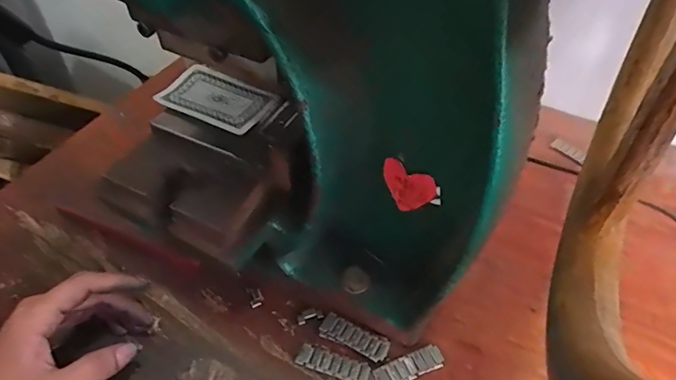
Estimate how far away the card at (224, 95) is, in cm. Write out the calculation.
Opposite edges: (153, 97), (279, 104)
True size ~ 10.0 cm
Apparent size = sqrt((279 - 153)**2 + (104 - 97)**2) = 126 px
Focal length ~ 480 px
Distance = focal length * true size / apparent size = 480 * 10.0 / 126 = 38.1 cm
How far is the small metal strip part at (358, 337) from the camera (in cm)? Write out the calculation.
Opposite edges: (321, 322), (387, 354)
True size ~ 5.6 cm
Apparent size = sqrt((387 - 321)**2 + (354 - 322)**2) = 73 px
Distance = focal length * true size / apparent size = 480 * 5.6 / 73 = 36.8 cm
